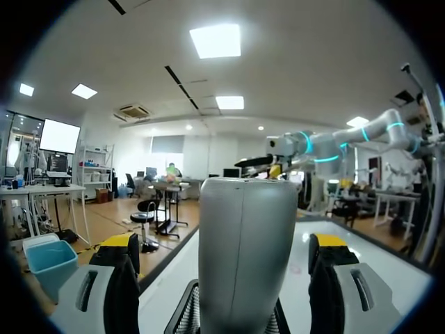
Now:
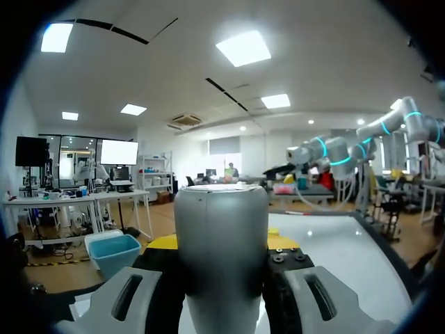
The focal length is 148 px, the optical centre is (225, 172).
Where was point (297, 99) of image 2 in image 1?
[252, 103]
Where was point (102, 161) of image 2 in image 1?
[41, 146]
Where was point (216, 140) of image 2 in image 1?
[160, 138]
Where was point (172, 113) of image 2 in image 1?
[120, 102]
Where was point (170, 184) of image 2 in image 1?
[109, 181]
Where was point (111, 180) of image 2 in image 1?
[48, 170]
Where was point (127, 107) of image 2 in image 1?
[79, 88]
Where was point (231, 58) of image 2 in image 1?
[198, 48]
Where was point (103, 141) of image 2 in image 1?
[45, 121]
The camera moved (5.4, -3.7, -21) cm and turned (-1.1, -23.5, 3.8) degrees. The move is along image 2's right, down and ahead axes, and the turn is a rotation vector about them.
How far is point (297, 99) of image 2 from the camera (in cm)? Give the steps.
Same point in image 1: (252, 103)
Lens distortion: too large to triangulate
Depth by eye ≈ 282.5 cm
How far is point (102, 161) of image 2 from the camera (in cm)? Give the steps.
Same point in image 1: (41, 146)
Lens distortion: too large to triangulate
Depth by eye ≈ 152.6 cm
